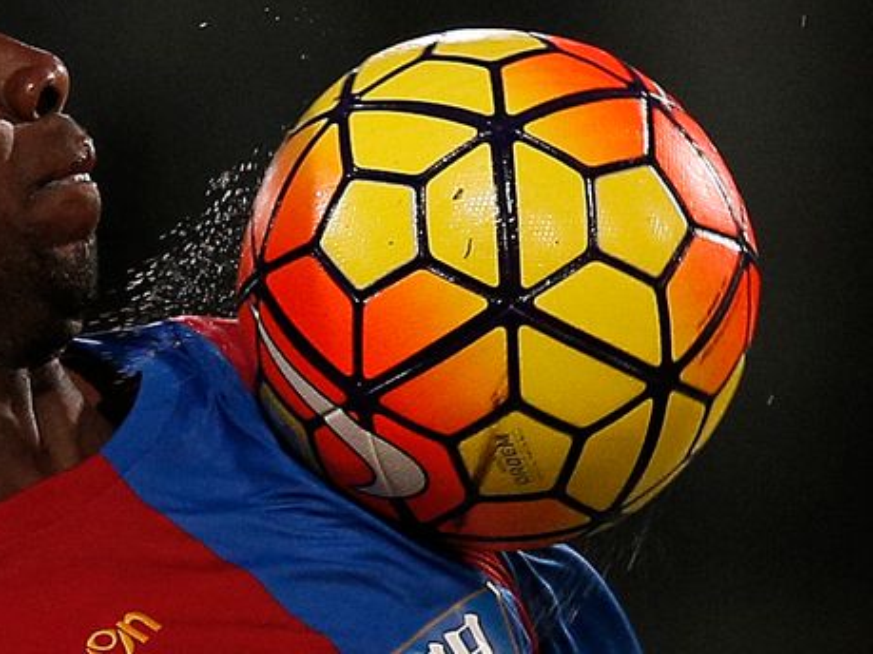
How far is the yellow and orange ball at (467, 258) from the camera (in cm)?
626.8
